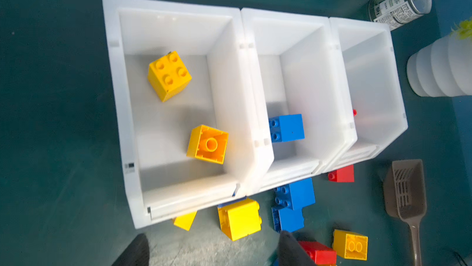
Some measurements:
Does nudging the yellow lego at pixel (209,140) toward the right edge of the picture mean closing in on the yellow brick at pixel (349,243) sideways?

yes

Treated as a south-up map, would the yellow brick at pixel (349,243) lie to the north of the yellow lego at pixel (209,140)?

yes

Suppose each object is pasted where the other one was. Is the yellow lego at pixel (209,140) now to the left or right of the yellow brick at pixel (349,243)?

right

